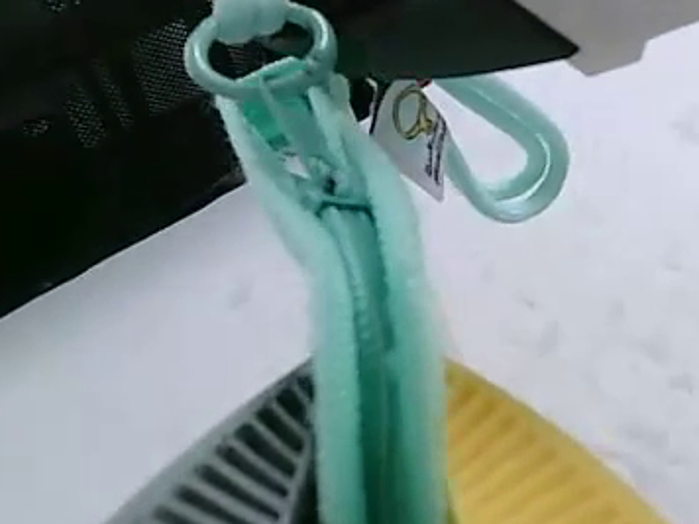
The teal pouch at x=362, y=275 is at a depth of 0.13 meters.
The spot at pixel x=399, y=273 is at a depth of 0.13 meters.
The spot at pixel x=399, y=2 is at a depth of 0.15 meters.
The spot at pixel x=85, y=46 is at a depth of 0.60 meters.
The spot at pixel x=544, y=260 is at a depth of 0.42 meters.
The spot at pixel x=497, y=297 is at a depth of 0.41 meters.
